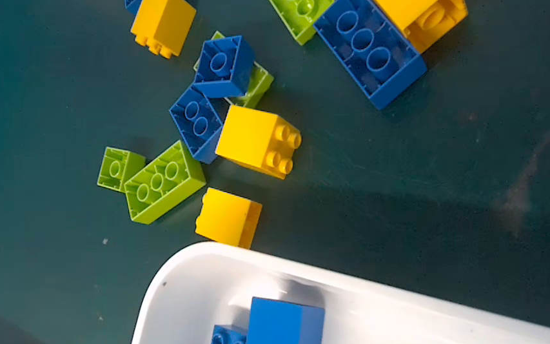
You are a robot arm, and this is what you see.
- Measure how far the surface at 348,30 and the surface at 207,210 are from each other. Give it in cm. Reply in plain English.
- It's about 13.8 centimetres.
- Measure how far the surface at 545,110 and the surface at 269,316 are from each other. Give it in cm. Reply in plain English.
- It's about 16.4 centimetres.
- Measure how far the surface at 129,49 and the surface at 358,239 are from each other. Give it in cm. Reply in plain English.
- It's about 28.0 centimetres.
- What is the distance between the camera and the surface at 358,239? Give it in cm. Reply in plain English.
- About 25.9 centimetres from the camera.
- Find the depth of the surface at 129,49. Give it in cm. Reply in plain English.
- Depth: 40.9 centimetres.
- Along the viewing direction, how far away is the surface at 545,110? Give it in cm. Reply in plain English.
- Depth: 23.1 centimetres.
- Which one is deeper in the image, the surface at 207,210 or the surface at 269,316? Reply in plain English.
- Farther: the surface at 207,210
